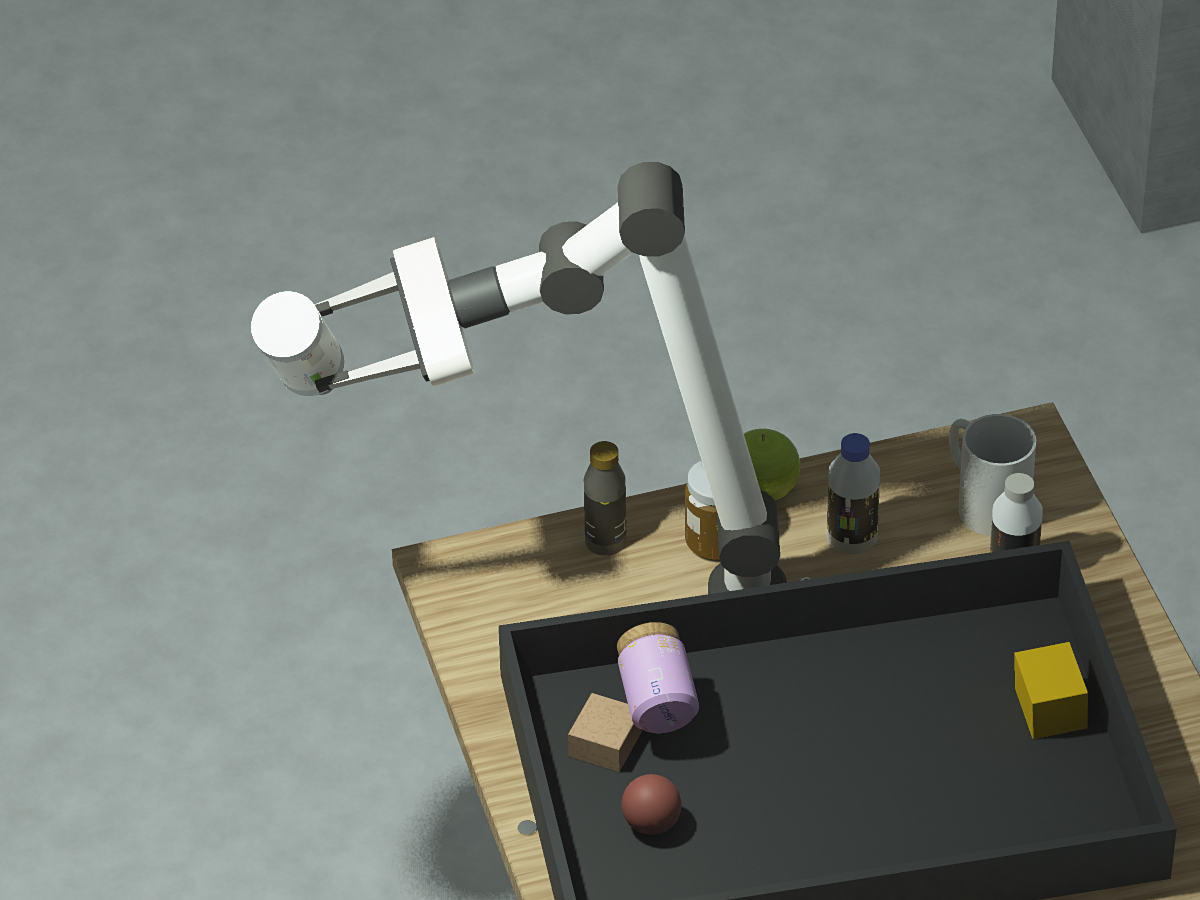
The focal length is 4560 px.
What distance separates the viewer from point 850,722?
4.64 m

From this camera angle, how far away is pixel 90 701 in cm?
564.0

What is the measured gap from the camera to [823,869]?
14.774 feet

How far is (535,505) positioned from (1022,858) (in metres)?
1.56

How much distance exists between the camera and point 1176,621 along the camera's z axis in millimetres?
5713

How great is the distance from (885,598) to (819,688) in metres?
0.12

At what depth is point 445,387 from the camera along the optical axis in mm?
6031

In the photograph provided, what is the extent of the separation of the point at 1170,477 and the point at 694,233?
77.5 centimetres

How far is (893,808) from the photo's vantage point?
4558 mm

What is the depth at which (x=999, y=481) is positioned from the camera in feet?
15.66

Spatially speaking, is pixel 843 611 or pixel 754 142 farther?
pixel 754 142

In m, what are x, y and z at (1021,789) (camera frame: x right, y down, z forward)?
(0.423, 0.340, 4.574)

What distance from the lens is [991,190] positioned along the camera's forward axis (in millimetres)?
6297

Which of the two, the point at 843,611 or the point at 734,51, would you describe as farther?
the point at 734,51

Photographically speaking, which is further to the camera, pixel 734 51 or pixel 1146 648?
pixel 734 51

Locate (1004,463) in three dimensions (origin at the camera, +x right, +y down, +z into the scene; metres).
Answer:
(0.422, 0.014, 4.758)

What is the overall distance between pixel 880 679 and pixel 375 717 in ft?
3.59
